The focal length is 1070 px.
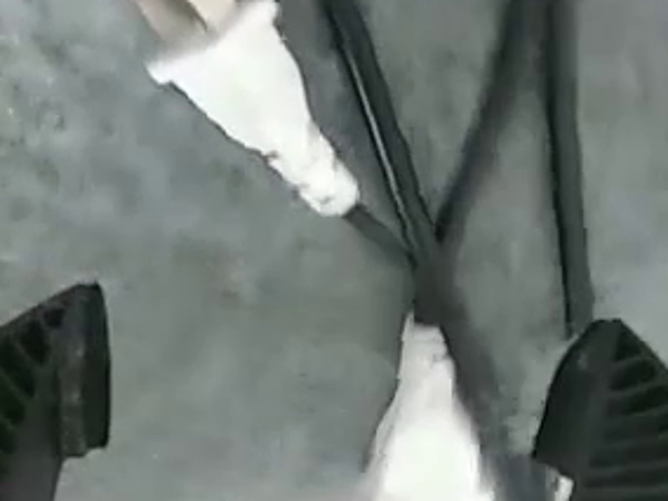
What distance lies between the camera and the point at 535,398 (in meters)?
0.24

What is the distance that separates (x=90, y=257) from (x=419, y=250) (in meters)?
0.06

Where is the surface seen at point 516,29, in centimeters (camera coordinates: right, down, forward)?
(3.2, -4.0, 19.6)

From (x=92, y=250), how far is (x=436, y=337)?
7.2 centimetres

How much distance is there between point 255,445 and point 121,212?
0.06m

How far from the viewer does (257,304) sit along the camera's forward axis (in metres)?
0.21

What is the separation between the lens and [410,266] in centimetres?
21.6

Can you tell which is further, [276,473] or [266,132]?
[276,473]

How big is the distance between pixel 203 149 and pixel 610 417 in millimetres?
100

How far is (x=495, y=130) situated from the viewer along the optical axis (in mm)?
205

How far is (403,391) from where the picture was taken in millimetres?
229

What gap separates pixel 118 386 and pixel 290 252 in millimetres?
45

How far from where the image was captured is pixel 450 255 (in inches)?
8.52

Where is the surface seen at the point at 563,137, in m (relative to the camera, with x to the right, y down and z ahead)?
(0.042, -0.021, 0.207)

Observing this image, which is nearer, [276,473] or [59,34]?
[59,34]

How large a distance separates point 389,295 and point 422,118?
0.04 meters

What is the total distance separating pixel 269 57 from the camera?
17.9 centimetres

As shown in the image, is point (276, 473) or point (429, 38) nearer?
point (429, 38)

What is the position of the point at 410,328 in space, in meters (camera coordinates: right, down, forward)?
(0.015, 0.015, 0.223)

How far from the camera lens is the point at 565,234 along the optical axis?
0.714 ft

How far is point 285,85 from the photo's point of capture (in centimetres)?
18.2
